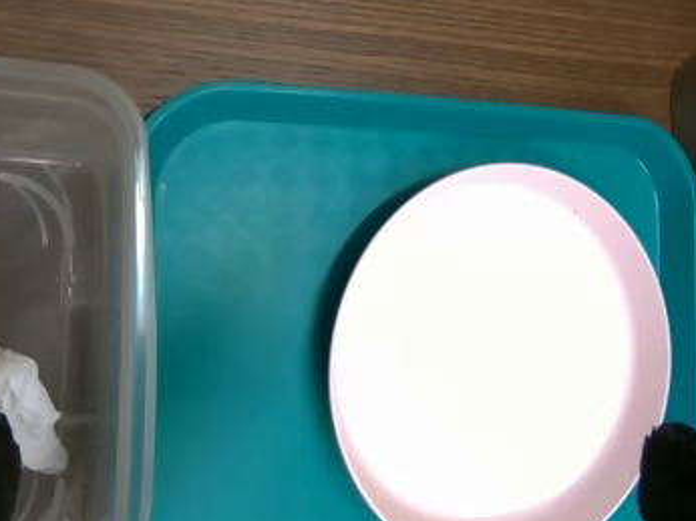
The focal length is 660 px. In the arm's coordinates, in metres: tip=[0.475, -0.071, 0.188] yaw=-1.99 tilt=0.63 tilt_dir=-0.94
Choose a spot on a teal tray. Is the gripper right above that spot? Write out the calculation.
Teal tray: pixel (286, 163)
Going straight down, the gripper lands at: (172, 328)
Offset right in the picture: about 0.048 m
Offset up in the picture: about 0.073 m
Picture right, in the arm's axes = (cos(yaw), sin(yaw)) = (cos(-1.99), sin(-1.99)) = (-0.407, -0.913)
Picture up, in the arm's axes = (-sin(yaw), cos(yaw)) = (0.913, -0.407)
Move = offset right * picture right + offset up * picture up = 0.048 * (-0.407, -0.913) + 0.073 * (0.913, -0.407) = (0.047, -0.074) m
Goal = tip + move = (0.475, -0.071) + (0.047, -0.074) = (0.522, -0.145) m
Length of the move = sqrt(0.047^2 + (-0.074)^2) = 0.088 m
Lined up (within 0.02 m)? 0.088 >= 0.02, so no
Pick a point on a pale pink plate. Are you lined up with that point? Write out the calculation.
Pale pink plate: pixel (501, 346)
Going straight down, the gripper lands at: (172, 328)
Offset right in the picture: about 0.160 m
Offset up in the picture: about -0.012 m
Picture right, in the arm's axes = (cos(yaw), sin(yaw)) = (cos(-1.99), sin(-1.99)) = (-0.407, -0.913)
Picture up, in the arm's axes = (-sin(yaw), cos(yaw)) = (0.913, -0.407)
Move = offset right * picture right + offset up * picture up = 0.160 * (-0.407, -0.913) + (-0.012) * (0.913, -0.407) = (-0.076, -0.141) m
Goal = tip + move = (0.475, -0.071) + (-0.076, -0.141) = (0.399, -0.212) m
Length of the move = sqrt((-0.076)^2 + (-0.141)^2) = 0.160 m
Lined up (within 0.02 m)? 0.160 >= 0.02, so no
